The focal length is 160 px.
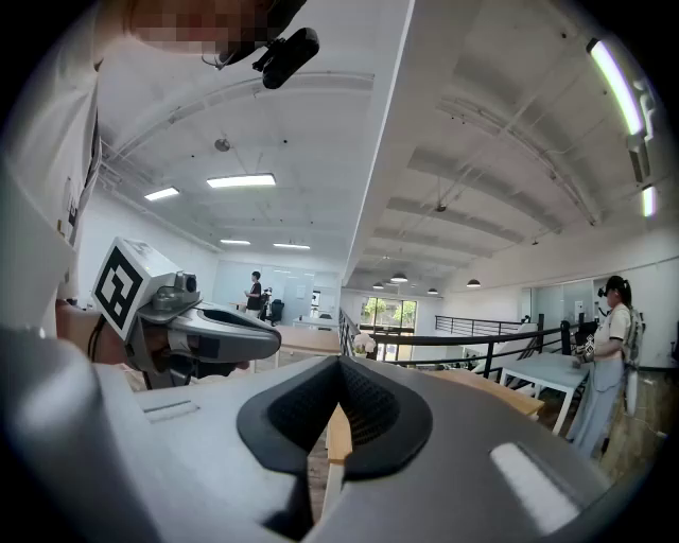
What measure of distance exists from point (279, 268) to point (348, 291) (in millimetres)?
2858

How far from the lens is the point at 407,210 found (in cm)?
361.8

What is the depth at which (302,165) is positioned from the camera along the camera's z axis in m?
2.699

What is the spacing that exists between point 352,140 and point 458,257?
20.505 ft

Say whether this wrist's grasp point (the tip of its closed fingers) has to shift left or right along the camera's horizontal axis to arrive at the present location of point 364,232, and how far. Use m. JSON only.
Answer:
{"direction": "right", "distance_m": 0.322}

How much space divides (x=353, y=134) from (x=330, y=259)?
14.473 feet

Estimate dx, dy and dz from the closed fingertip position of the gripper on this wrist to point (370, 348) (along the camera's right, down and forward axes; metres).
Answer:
(0.153, 0.295, 0.585)

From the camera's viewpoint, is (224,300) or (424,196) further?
(224,300)

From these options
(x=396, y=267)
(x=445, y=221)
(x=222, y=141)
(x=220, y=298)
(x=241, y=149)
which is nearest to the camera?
(x=222, y=141)

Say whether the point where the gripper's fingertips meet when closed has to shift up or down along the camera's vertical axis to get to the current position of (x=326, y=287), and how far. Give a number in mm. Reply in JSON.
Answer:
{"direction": "down", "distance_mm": 510}

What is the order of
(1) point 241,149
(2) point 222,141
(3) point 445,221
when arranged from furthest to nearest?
(3) point 445,221 → (1) point 241,149 → (2) point 222,141

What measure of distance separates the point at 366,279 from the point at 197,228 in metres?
6.753

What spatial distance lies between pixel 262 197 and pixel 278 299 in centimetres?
347.1

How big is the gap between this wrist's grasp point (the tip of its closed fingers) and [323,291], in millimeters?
5923

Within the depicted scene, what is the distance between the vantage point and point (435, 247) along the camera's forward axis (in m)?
5.209

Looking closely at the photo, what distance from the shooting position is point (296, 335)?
6.368 feet

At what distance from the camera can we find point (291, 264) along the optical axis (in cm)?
586.9

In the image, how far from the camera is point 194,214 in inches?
172.73

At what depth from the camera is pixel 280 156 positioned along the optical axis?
2.447m

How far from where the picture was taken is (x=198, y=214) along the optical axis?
173.87 inches

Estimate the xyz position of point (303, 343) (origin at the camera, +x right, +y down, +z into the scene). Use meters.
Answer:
(-0.382, 0.760, 1.636)

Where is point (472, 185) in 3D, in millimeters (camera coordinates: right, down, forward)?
(2482, -1641, 2246)

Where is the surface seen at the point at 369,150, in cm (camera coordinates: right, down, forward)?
(50.1, -202.2, 222.9)

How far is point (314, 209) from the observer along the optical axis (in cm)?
424.0

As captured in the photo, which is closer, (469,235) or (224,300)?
(469,235)

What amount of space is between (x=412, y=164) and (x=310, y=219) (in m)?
3.297

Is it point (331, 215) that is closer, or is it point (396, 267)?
point (331, 215)
